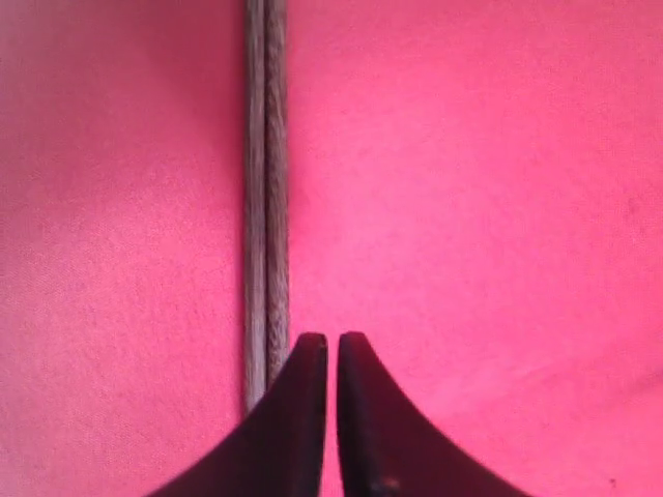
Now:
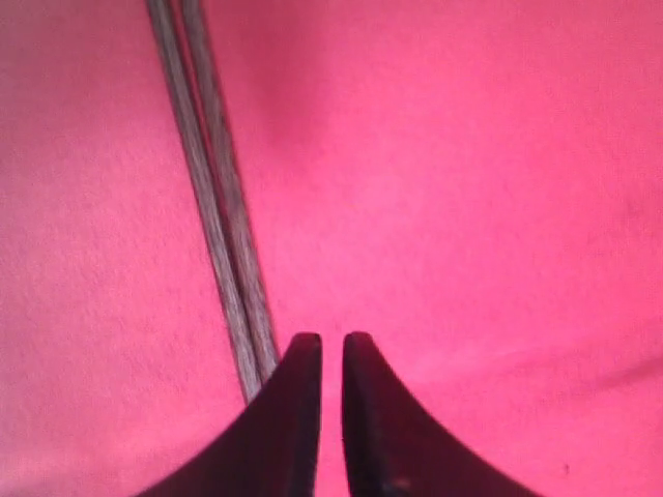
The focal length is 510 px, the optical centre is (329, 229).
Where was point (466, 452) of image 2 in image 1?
on the gripper
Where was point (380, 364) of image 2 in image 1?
on the gripper
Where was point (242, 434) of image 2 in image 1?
on the gripper
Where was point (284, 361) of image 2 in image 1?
on the gripper
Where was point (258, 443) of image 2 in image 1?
on the gripper
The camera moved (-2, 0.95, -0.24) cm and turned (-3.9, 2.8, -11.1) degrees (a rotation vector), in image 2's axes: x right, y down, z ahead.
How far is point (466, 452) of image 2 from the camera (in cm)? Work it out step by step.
Match in image 1: it moves with the camera, so can't triangulate
Depth ≈ 7.3 cm
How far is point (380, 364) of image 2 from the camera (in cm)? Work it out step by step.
Match in image 1: it moves with the camera, so can't triangulate
Depth ≈ 10.1 cm
